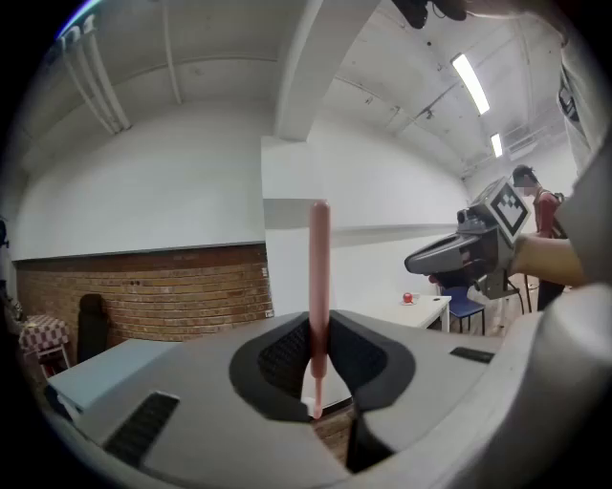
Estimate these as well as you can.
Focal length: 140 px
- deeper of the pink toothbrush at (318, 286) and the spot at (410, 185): the spot at (410, 185)
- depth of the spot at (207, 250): 35 inches
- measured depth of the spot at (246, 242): 35 inches
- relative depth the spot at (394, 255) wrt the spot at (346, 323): 52 inches
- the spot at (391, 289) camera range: 51 inches
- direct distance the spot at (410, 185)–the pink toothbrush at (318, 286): 85 inches
